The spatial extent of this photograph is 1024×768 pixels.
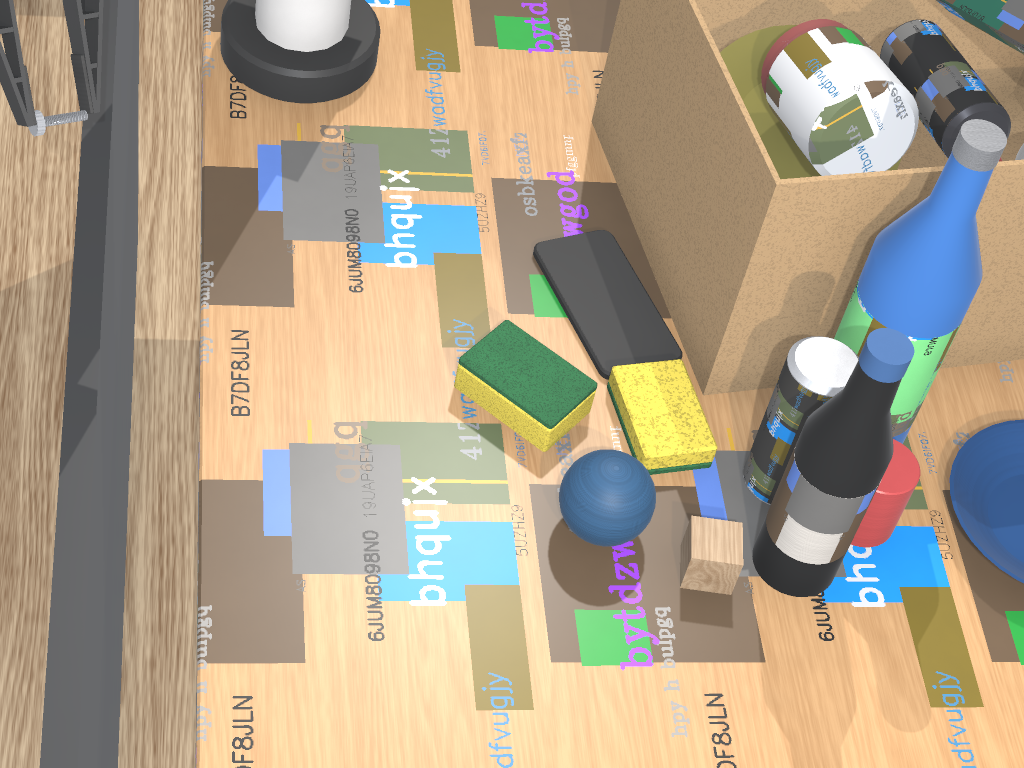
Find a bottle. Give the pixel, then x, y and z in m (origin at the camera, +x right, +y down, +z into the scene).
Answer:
(833, 473), at (0.206, 0.057, 1.252)

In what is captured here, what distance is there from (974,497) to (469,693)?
41.4cm

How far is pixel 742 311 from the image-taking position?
1.393 metres

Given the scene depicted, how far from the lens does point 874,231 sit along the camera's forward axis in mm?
1361

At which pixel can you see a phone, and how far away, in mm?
[605, 301], 1497 mm

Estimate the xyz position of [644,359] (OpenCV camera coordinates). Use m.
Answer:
(0.099, -0.018, 1.465)

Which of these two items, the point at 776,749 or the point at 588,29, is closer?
the point at 776,749

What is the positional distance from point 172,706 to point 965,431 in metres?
1.016

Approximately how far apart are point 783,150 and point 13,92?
64.8 cm

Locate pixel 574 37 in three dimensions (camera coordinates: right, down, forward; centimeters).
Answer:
(5.5, -30.2, 170.7)

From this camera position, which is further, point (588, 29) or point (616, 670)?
point (588, 29)

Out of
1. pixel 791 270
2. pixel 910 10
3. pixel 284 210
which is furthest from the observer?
pixel 910 10

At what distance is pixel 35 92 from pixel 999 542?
68.14 inches

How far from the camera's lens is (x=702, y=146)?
1.412m

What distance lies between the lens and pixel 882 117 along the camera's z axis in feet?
4.652

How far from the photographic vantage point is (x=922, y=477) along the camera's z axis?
144.1cm

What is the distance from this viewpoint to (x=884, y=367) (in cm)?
119.3

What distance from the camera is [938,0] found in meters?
1.571

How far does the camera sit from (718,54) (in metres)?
1.373
